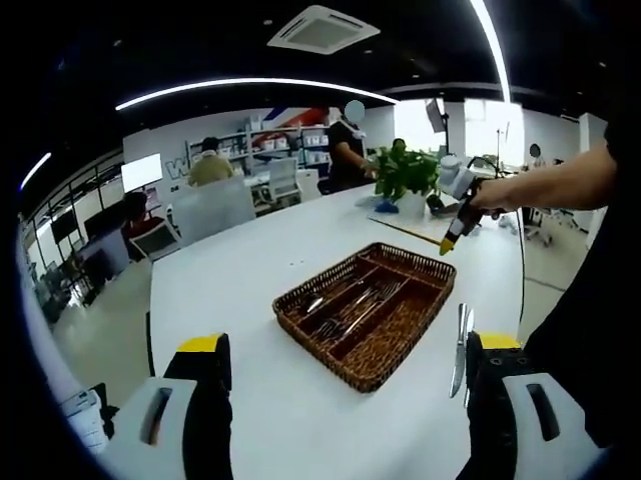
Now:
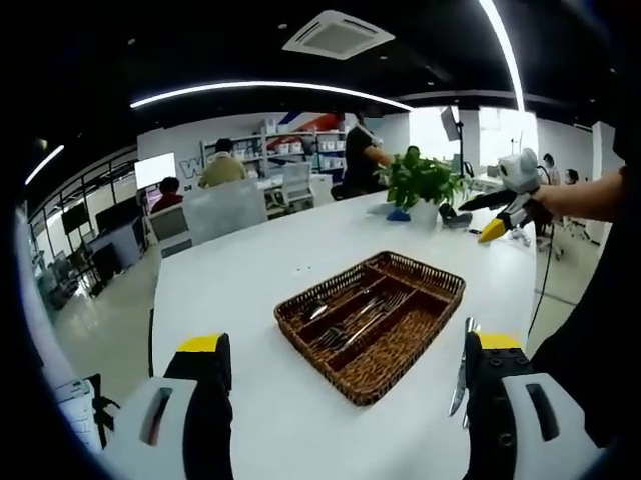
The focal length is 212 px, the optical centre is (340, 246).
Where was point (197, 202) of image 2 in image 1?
[186, 202]
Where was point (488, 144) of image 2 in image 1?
[473, 135]
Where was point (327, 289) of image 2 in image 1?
[321, 282]
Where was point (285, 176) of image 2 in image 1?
[272, 172]
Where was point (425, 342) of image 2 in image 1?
[421, 328]
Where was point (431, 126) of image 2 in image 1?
[416, 118]
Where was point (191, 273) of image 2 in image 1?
[185, 273]
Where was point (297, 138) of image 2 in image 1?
[282, 134]
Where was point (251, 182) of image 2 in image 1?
[239, 180]
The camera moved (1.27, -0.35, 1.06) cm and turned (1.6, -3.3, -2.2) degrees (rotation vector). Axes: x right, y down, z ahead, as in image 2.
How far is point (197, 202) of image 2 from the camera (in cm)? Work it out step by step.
In image 1: (186, 202)
Lens distortion: too large to triangulate
Estimated depth ≈ 92.5 cm
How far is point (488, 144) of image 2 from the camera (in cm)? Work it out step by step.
In image 1: (473, 135)
Lens distortion: too large to triangulate
Estimated depth ≈ 366.2 cm
